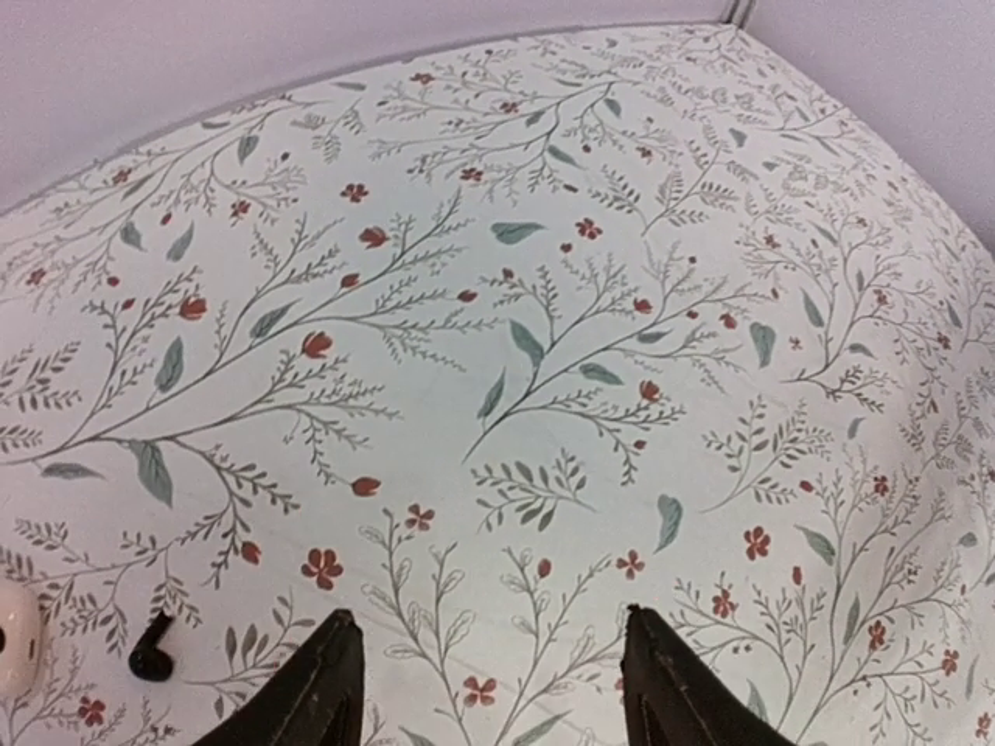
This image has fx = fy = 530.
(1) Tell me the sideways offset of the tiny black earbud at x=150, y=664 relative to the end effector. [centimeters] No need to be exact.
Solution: 14 centimeters to the left
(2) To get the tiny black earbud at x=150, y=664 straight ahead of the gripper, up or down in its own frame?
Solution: down
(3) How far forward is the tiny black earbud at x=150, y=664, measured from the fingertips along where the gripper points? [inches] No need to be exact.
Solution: 1 inch
